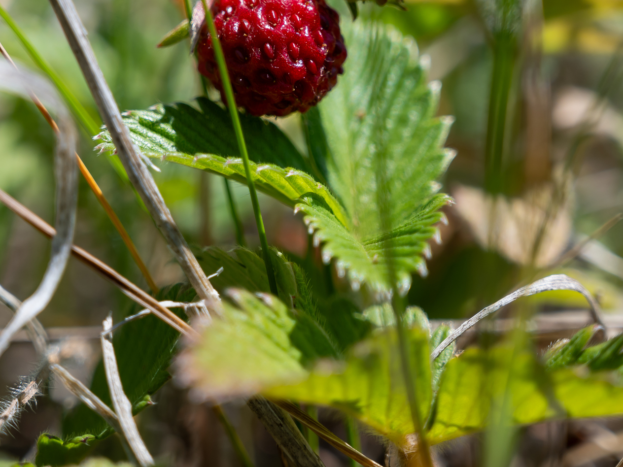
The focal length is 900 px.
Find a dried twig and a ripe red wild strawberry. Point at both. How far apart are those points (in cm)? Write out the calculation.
Dried twig: pixel (520, 294), depth ≈ 7.4 cm
Ripe red wild strawberry: pixel (270, 42), depth ≈ 7.7 cm
Difference in the image plane ≈ 2.9 cm
Depth difference = 7.7 - 7.4 = 0.3 cm
Straight-line distance = sqrt(difference in the image plane^2 + depth difference^2) = sqrt(2.9^2 + 0.3^2) = 2.9 cm
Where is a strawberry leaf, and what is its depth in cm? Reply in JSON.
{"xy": [440, 383], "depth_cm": 6.7}
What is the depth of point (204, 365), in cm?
5.8
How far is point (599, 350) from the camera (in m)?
0.070
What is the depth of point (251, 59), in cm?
7.7
